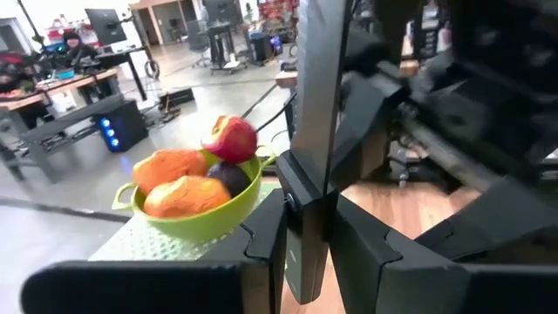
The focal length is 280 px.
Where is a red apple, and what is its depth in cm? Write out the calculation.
Pixel: (233, 138)
Opposite edges: (213, 128), (255, 151)
Size in the image = √((255 − 213)² + (151 − 128)²) = 48 px
Physical size ≈ 5.7 cm
Distance = focal length × physical size ÷ size in the image = 280 × 5.7 ÷ 48 = 33.2 cm
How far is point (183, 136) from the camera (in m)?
3.366
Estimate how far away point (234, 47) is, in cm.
549.3
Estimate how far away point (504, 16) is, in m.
0.100
